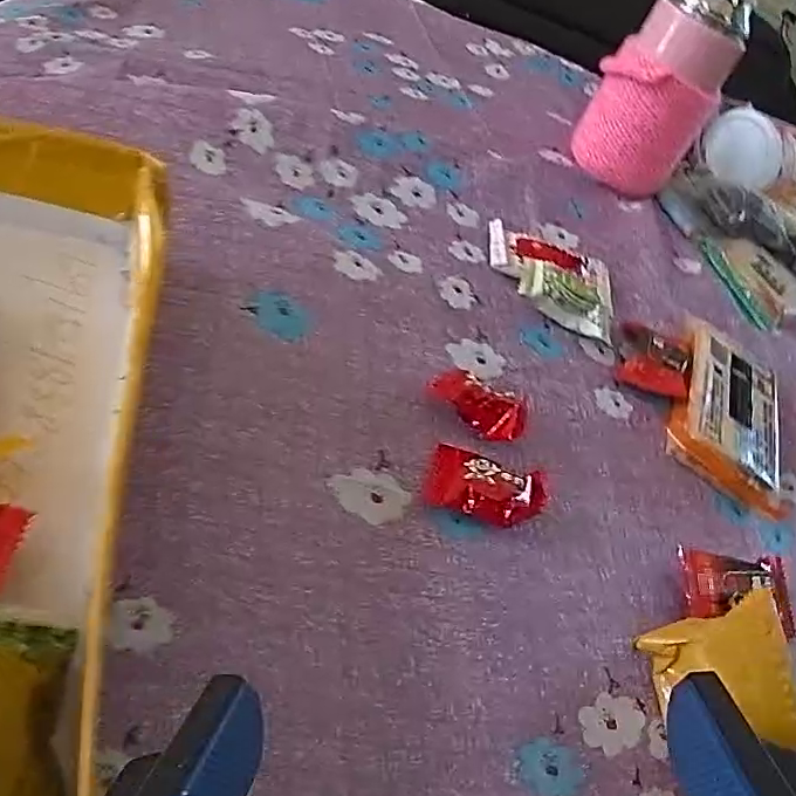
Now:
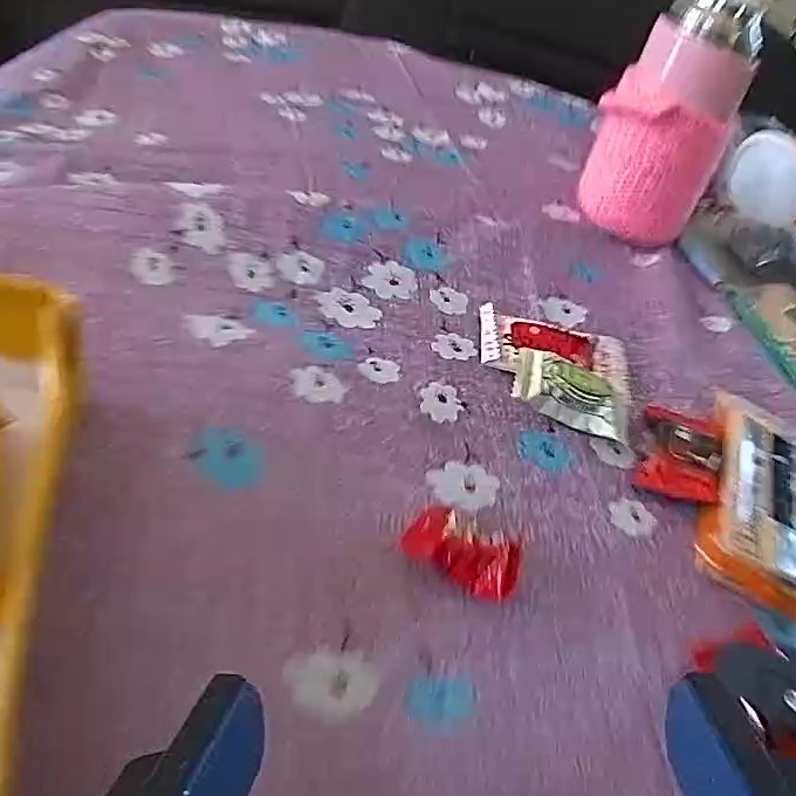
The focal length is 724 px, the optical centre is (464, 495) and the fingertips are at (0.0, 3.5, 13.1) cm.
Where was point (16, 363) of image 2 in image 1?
[103, 218]
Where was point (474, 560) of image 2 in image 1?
[488, 412]
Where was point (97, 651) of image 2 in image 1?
[168, 457]
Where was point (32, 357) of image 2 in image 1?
[124, 211]
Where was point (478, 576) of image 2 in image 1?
[490, 426]
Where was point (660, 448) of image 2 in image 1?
[638, 354]
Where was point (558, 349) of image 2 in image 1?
[557, 261]
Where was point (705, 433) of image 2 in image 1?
[676, 345]
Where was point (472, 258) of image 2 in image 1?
[482, 183]
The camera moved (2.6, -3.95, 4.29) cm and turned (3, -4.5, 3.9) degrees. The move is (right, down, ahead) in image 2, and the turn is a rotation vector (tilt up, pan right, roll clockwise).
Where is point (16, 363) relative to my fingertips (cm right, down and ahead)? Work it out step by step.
Match in image 1: (103, 218)
Lens distortion: significant, but it mostly cancels in the depth
Without the rotation = (103, 218) rotated by (-3, 4.5, -3.9) degrees = (161, 291)
Shift in x = 161 - 16 = 145 px
Pixels from centre = 161 - 464 = -303 px
Depth = (focal length * move right - pixels from centre * move ahead) / shift = (724 * 2.6 - (-303) * 4.29) / 145 = (1882.4 - (-1299.87)) / 145 = 3182.27 / 145 = 21.9 cm
Right of the camera: about -15.9 cm
Down from the camera: about -4.7 cm
Offset = (right, down, depth) - fingertips = (-15.9, -4.7, 21.9) - (0.0, 3.5, 13.1) = (-15.9, -8.2, 8.8) cm
If I closed now, would that point be between the fingertips? no
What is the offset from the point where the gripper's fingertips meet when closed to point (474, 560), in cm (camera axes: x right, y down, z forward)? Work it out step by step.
Match in image 1: (488, 412)
Lens distortion: small
Without the rotation = (488, 412) rotated by (-3, 4.5, -3.9) degrees = (540, 446)
Shift in y = 446 - 560 = -114 px
Pixels from centre = 446 - 495 = -49 px
Depth = (focal length * move down - pixels from centre * move ahead) / shift = (724 * (-3.95) - (-49) * 4.29) / (-114) = (-2859.8 - (-210.21)) / (-114) = -2649.59 / (-114) = 23.2 cm
Right of the camera = (x - centre x) * depth / focal length = (474 - 464) * 23.2 / 724 = 0.3 cm
Down from the camera = (y - centre y) * depth / focal length = (560 - 495) * 23.2 / 724 = 2.1 cm
Offset = (right, down, depth) - fingertips = (0.3, 2.1, 23.2) - (0.0, 3.5, 13.1) = (0.3, -1.4, 10.1) cm
If I closed now, would that point be between the fingertips? no
